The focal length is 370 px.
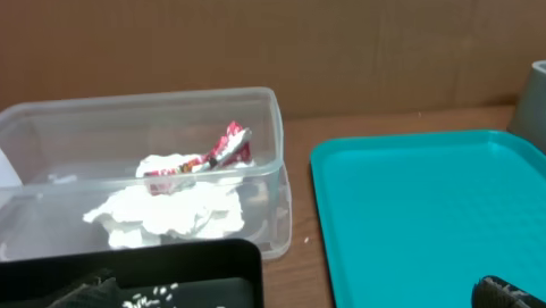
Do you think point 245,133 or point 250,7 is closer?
point 245,133

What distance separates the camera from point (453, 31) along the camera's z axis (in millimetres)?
552

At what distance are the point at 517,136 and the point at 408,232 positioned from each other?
29.3 centimetres

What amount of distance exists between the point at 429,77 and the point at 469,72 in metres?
0.067

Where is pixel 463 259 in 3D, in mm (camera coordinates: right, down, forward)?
(183, 101, 338)

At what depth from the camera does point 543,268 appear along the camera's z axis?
1.052ft

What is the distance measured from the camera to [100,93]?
605 millimetres

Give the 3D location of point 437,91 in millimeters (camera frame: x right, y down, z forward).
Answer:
(277, -105, 604)

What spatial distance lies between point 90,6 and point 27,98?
19.5 centimetres

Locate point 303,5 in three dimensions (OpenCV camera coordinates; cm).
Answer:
(4.5, -21.3, 53.1)

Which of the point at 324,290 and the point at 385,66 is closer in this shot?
the point at 324,290

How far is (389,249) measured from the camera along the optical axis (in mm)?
357

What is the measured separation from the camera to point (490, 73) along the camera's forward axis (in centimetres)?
58.9

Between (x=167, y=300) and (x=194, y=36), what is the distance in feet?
1.241

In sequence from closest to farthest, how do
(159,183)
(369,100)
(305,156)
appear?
(159,183), (305,156), (369,100)

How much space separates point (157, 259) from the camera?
331mm

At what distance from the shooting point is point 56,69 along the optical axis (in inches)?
23.04

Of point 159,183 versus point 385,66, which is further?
point 385,66

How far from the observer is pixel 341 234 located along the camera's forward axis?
38.0cm

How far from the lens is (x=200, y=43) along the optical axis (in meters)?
0.561

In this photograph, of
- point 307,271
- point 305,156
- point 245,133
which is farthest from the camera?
point 305,156

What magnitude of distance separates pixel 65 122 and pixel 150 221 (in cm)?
19.6

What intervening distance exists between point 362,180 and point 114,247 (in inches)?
11.32
